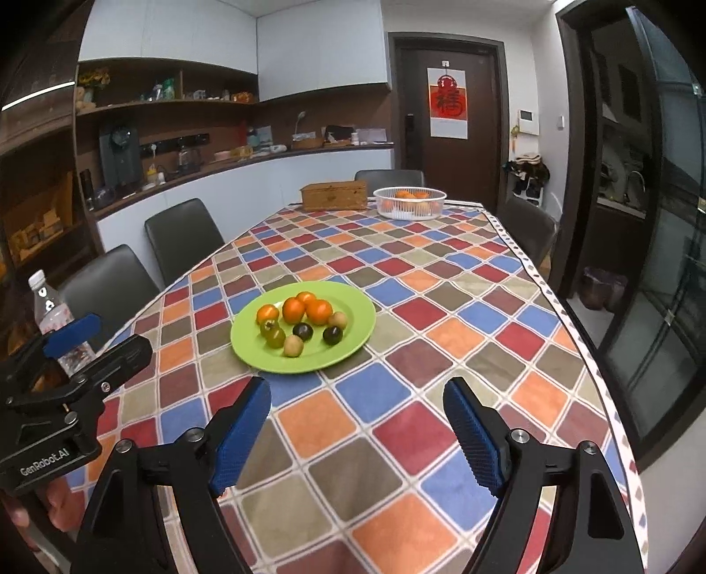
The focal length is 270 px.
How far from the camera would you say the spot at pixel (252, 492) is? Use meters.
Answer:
Roughly 0.199 m
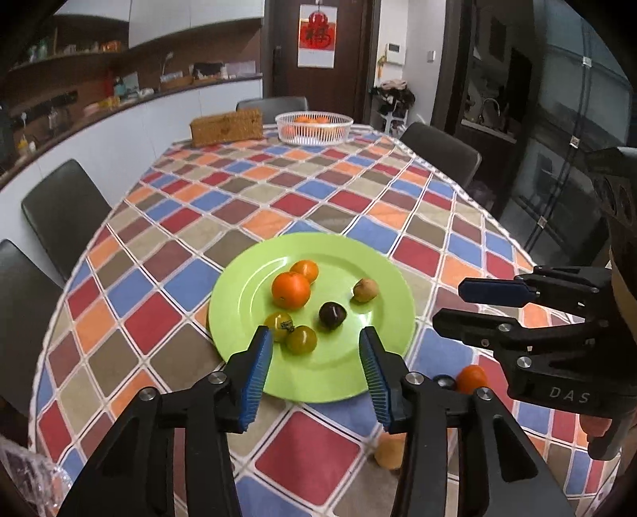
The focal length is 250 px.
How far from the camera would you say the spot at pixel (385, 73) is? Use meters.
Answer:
Roughly 1.609 m
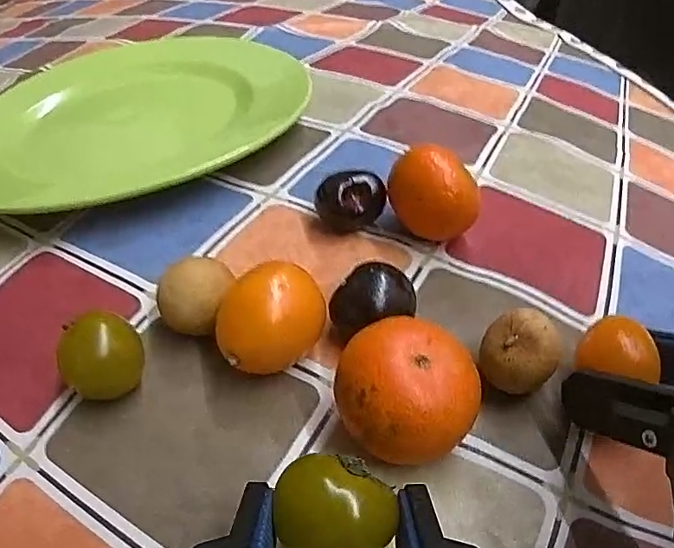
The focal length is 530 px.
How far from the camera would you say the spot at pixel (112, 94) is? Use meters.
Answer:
Roughly 0.323 m
